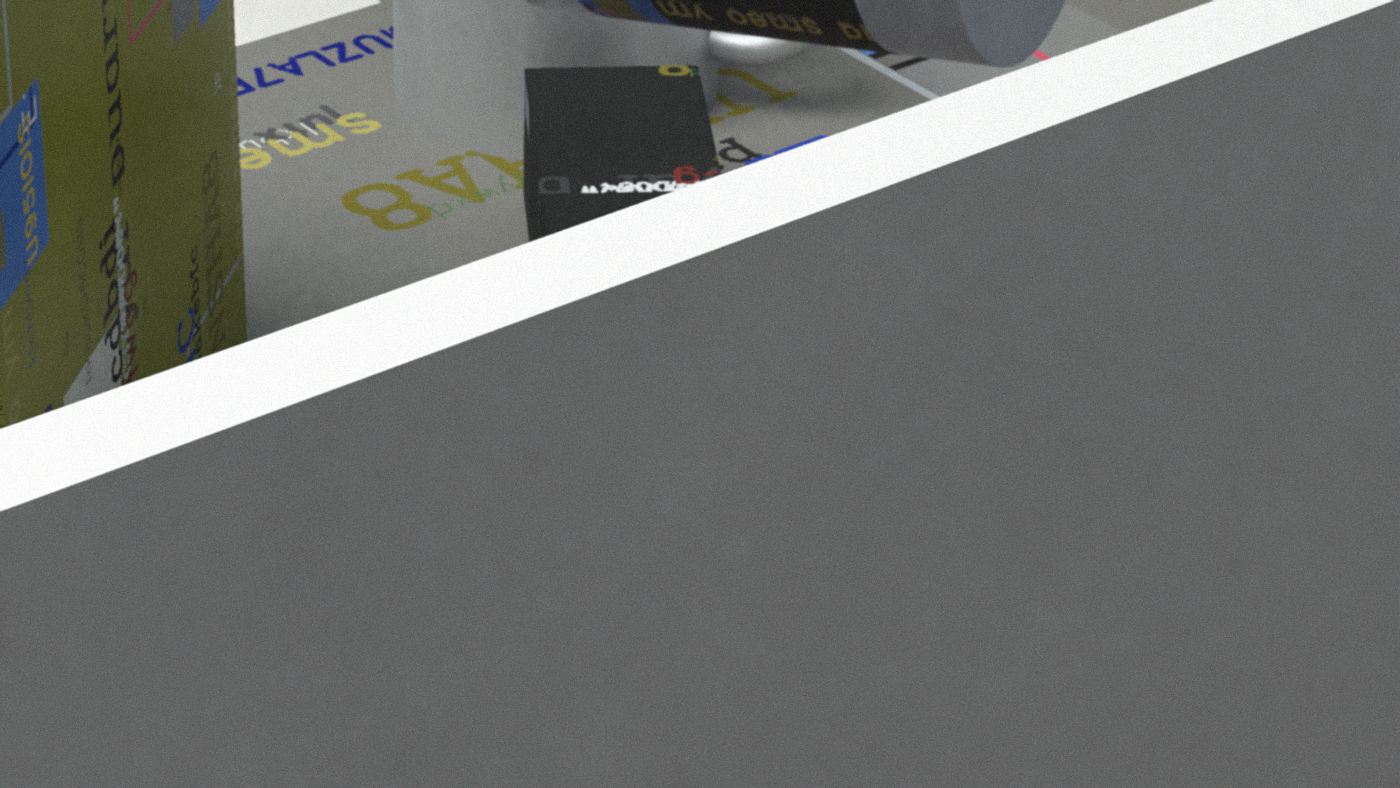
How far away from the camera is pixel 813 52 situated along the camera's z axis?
106.9 centimetres

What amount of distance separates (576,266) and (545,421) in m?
0.026

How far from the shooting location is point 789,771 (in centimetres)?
71.7

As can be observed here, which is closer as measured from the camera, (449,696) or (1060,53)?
(449,696)

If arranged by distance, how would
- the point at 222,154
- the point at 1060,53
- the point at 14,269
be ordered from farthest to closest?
1. the point at 1060,53
2. the point at 222,154
3. the point at 14,269

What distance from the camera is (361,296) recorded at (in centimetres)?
94.4

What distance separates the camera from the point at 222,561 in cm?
60.1

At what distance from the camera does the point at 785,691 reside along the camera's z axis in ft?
2.315

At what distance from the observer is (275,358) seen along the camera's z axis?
0.607 m

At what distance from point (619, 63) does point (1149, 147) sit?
1.025 feet

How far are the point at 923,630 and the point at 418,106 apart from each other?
34.1 centimetres

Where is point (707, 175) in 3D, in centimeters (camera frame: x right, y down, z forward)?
(0.2, -5.3, 92.3)

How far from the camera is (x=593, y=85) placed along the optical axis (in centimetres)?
96.3

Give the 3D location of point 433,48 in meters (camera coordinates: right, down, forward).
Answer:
(-0.070, -0.091, 1.005)

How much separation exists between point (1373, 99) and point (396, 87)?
0.362 m

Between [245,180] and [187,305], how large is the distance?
0.504ft

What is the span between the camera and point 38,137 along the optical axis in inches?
28.82

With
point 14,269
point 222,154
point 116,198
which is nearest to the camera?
point 14,269

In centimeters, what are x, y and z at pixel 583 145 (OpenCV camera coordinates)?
(-2.9, -6.1, 93.5)

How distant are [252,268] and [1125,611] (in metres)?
0.285

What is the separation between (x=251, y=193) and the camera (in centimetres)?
98.9

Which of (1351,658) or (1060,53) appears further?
(1060,53)
